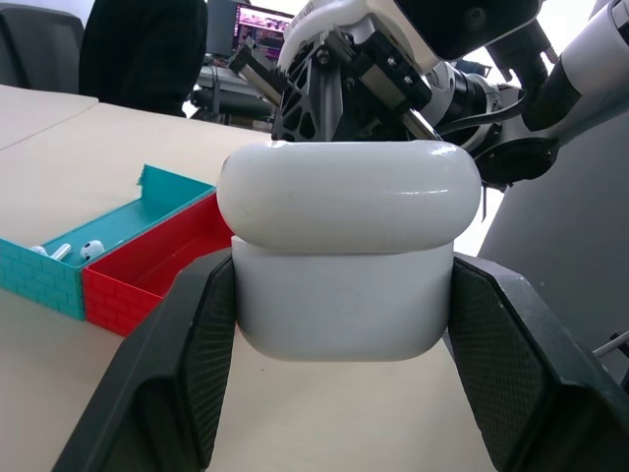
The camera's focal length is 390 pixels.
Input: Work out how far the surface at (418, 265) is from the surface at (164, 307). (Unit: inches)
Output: Around 2.0 inches.
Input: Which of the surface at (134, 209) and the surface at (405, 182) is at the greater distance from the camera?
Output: The surface at (134, 209).
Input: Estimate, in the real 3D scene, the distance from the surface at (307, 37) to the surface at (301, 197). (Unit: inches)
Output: Around 4.6 inches.
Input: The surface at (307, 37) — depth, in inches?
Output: Around 6.5 inches.
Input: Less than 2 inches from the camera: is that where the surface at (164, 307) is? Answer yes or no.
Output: No.
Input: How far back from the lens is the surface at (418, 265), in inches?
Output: Around 3.2 inches.
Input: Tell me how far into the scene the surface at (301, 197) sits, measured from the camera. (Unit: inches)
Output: Around 3.1 inches.
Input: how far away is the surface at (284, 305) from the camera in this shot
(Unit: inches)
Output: Around 3.3 inches.
